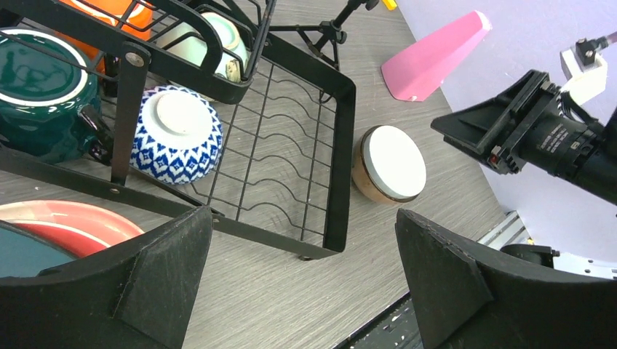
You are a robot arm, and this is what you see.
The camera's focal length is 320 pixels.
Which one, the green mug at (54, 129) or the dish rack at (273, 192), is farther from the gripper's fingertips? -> dish rack
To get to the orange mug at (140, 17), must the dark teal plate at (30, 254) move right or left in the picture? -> right
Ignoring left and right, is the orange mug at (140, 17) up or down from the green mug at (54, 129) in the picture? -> up
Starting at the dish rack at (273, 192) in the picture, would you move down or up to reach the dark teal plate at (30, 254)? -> down
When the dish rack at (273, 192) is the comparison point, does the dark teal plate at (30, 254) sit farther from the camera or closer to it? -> closer
